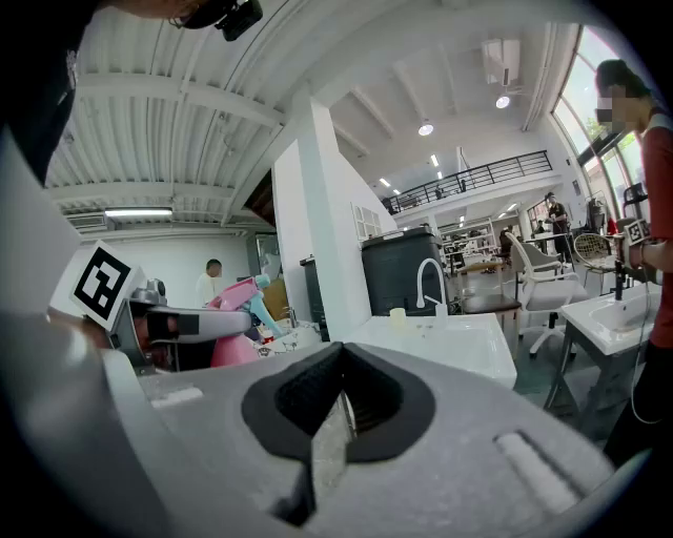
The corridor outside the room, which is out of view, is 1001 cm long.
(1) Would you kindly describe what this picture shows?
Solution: It is a wide-angle view past the dark-edged jaws of a gripper into a bright, white, high-ceilinged room with sinks, chairs, an upper level with a black railing, and a few people.
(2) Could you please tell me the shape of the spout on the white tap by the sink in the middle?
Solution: The spout is curved, like an upside-down letter U or a hook.
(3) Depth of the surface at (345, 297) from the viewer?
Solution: 0.92 metres
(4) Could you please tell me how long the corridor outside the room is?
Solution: 1001 cm.
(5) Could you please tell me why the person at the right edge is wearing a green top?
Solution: Their top is actually red.
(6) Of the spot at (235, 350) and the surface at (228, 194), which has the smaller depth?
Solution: the spot at (235, 350)
